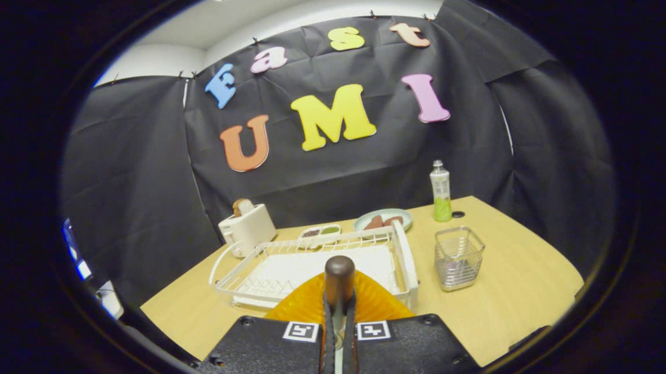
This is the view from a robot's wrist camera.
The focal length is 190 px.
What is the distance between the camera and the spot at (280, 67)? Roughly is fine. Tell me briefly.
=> Around 31 in.
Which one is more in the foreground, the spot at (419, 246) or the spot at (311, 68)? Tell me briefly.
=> It looks like the spot at (419, 246) is nearer.
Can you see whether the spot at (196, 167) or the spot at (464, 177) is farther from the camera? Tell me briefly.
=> That's the spot at (196, 167).
